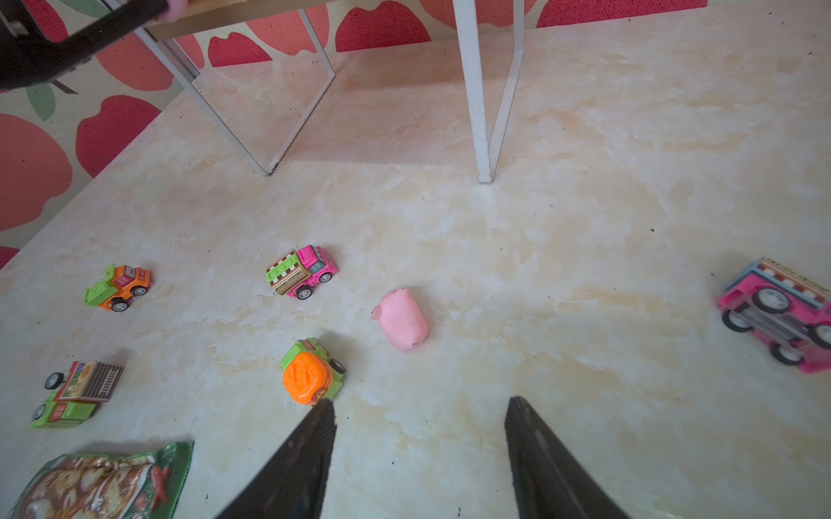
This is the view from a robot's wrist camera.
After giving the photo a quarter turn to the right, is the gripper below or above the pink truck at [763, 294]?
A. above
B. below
A.
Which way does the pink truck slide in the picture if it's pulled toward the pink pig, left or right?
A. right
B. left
B.
